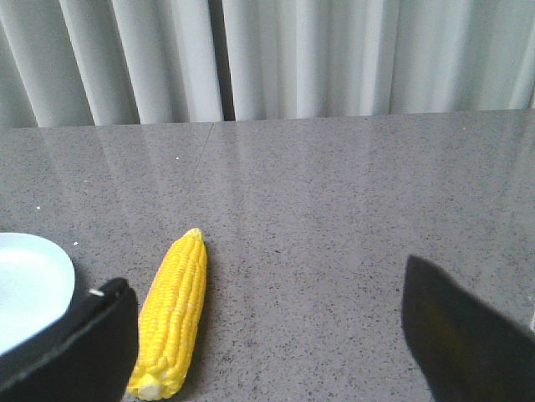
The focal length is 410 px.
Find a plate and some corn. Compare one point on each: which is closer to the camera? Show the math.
Plate: at (36, 267), depth ≈ 43.0 cm
Corn: at (170, 314), depth ≈ 31.5 cm
Depths: 31.5 < 43.0
Closer: corn
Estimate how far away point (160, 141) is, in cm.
69.3
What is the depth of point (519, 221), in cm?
46.0
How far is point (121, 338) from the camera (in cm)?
10.4
